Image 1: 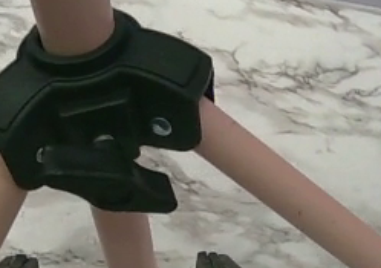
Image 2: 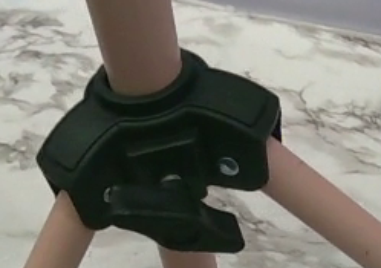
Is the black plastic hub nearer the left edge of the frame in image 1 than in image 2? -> yes
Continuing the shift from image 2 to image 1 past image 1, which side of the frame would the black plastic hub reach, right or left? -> left
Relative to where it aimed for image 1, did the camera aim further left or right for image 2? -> left
